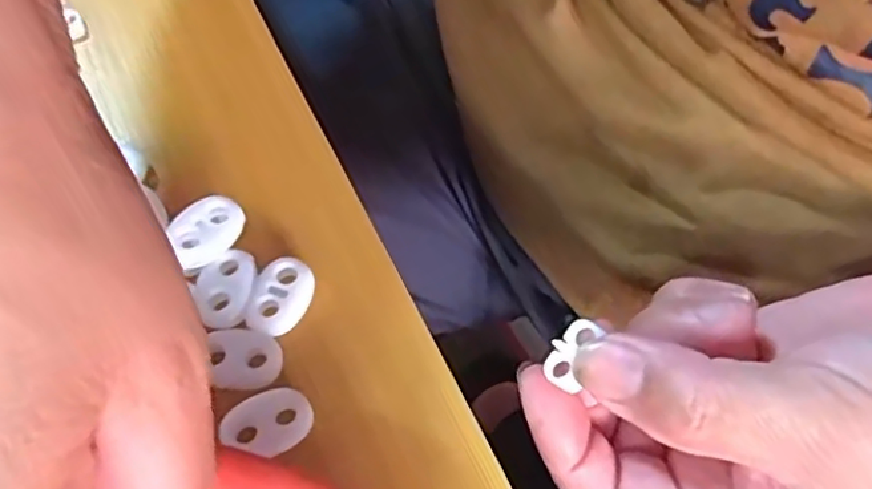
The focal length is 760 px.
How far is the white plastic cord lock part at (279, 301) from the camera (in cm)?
19.8
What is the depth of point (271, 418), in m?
0.180
